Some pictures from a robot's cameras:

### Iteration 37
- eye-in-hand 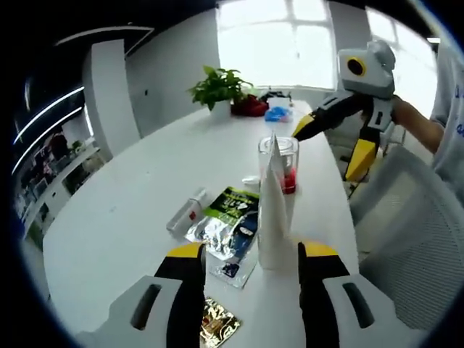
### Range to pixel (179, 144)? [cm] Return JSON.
{"estimate_cm": 65.7}

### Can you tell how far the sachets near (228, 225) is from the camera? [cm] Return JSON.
{"estimate_cm": 26.4}

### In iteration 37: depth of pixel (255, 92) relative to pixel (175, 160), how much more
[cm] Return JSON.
{"estimate_cm": 93.7}

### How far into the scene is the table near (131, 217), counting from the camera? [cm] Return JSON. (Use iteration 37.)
{"estimate_cm": 29.4}


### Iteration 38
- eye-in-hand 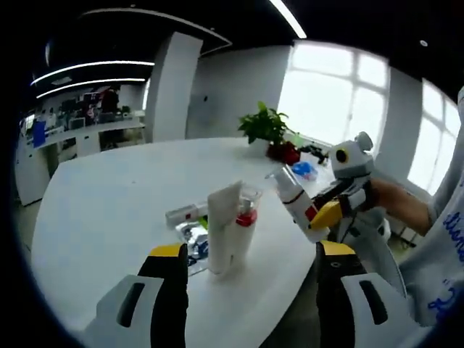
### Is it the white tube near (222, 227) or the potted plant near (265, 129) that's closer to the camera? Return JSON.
{"estimate": "white tube"}


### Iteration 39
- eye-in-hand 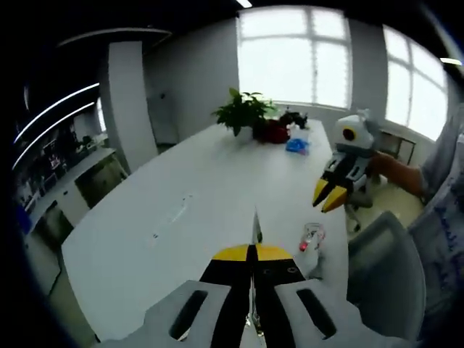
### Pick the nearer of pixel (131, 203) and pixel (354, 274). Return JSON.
{"estimate": "pixel (354, 274)"}

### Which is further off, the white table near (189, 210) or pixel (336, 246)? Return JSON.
{"estimate": "white table near (189, 210)"}

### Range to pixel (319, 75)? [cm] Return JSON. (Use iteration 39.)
{"estimate_cm": 165.9}

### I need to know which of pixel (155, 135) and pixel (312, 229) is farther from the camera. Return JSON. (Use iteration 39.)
{"estimate": "pixel (155, 135)"}

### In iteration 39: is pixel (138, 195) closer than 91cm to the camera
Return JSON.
{"estimate": true}

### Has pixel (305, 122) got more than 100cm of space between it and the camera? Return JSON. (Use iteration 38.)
{"estimate": true}

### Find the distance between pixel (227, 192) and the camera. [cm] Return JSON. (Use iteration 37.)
{"estimate_cm": 34.0}

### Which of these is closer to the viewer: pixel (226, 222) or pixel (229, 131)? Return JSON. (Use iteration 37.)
{"estimate": "pixel (226, 222)"}

